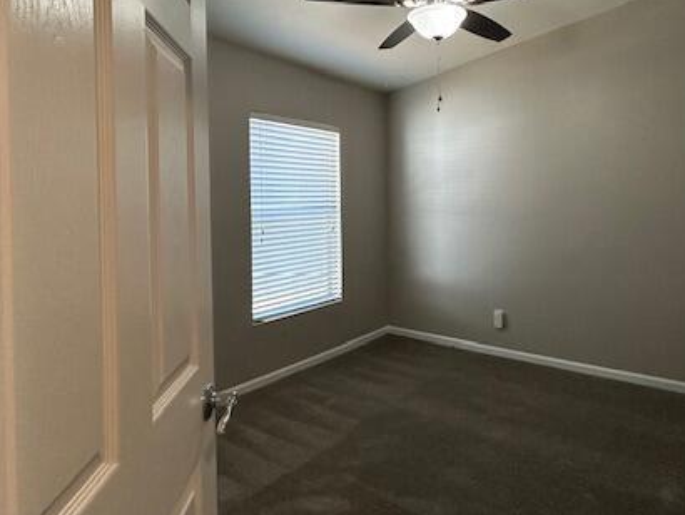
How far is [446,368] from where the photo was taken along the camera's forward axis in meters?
3.70

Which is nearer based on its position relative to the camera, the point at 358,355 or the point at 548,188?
the point at 548,188

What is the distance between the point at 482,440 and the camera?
259 cm

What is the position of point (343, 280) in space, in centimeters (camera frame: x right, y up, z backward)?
(4, -19, -422)

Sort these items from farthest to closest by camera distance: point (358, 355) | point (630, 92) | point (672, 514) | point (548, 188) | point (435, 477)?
point (358, 355), point (548, 188), point (630, 92), point (435, 477), point (672, 514)

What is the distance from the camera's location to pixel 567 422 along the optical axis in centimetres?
269

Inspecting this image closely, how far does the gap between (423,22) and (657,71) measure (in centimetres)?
195

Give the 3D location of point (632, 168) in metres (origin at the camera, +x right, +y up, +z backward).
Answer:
(2.11, 0.64, -2.91)

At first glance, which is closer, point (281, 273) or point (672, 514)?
point (672, 514)

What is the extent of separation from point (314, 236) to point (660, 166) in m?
2.74

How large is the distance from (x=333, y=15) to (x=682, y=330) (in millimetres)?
3168

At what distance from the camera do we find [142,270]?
78 centimetres

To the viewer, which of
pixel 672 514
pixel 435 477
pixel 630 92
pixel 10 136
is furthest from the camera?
pixel 630 92

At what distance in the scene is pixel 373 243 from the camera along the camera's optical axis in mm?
4509

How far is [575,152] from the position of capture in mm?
3183

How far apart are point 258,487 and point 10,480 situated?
206cm

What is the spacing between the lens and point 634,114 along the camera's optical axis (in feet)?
9.35

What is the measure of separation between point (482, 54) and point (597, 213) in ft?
5.44

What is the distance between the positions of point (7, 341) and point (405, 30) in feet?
7.93

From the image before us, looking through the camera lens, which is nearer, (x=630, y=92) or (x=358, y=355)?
(x=630, y=92)

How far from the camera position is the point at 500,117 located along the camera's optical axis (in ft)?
11.8

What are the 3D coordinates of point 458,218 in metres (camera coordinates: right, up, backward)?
(1.10, 0.37, -4.03)

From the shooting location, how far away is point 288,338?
377 cm
